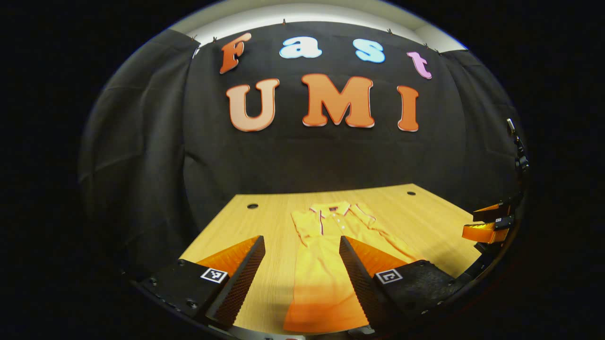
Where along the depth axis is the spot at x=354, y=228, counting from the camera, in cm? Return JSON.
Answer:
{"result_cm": 45.7}
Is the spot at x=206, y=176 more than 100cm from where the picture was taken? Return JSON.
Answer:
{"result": false}
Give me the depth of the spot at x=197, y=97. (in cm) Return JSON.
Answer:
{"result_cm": 65.8}
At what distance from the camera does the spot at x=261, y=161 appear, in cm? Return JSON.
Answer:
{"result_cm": 79.7}
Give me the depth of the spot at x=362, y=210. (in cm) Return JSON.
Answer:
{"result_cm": 57.0}
